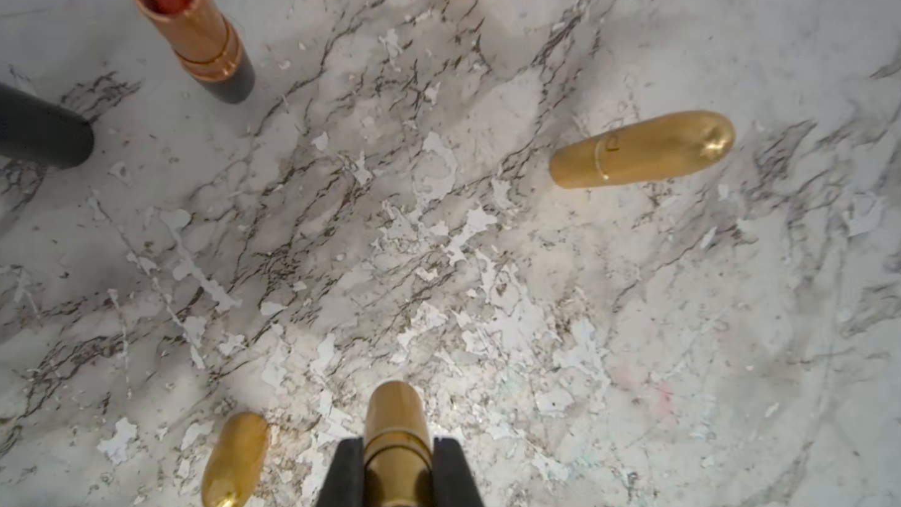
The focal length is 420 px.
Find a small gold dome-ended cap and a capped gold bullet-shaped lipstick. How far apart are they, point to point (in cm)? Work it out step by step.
Small gold dome-ended cap: at (236, 465), depth ≈ 13.7 cm
Capped gold bullet-shaped lipstick: at (641, 150), depth ≈ 13.3 cm
Difference in the image plane ≈ 16.3 cm
Depth difference = 13.7 - 13.3 = 0.4 cm
Straight-line distance = √(difference in the image plane² + depth difference²) = √(16.3² + 0.4²) = 16.3 cm
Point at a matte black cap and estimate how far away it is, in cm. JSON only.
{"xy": [2, 116], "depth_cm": 11.3}
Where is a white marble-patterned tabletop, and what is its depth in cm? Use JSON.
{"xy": [624, 356], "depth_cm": 18.9}
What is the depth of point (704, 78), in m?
0.193
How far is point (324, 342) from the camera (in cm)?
16.8
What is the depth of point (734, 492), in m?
0.199
